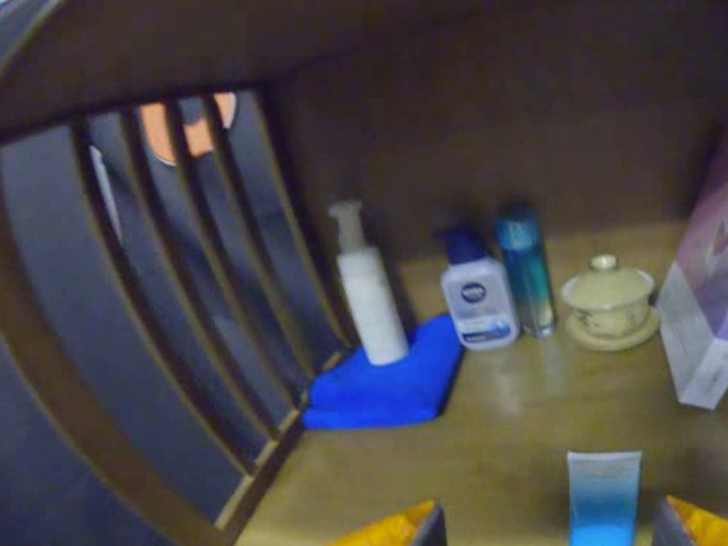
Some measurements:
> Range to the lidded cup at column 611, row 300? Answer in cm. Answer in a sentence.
The z-distance from the camera to the lidded cup at column 611, row 300 is 32.1 cm.
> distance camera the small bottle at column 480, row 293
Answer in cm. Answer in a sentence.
The small bottle at column 480, row 293 has a depth from the camera of 40.2 cm.
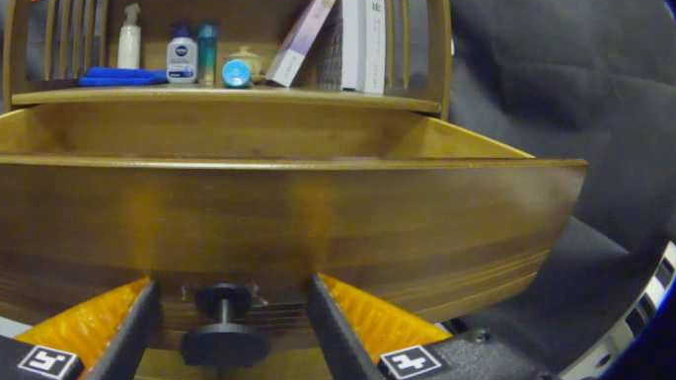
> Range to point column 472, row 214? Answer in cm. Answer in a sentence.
The z-distance from the camera to point column 472, row 214 is 17.5 cm.
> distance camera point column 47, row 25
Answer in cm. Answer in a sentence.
Point column 47, row 25 has a depth from the camera of 24.4 cm.
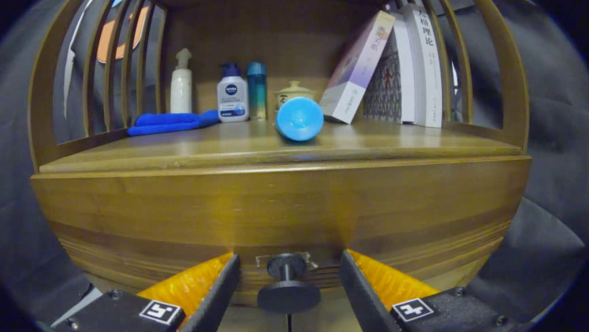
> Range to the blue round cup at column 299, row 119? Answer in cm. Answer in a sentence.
The z-distance from the camera to the blue round cup at column 299, row 119 is 14.3 cm.
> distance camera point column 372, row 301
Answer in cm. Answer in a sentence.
Point column 372, row 301 has a depth from the camera of 7.8 cm.
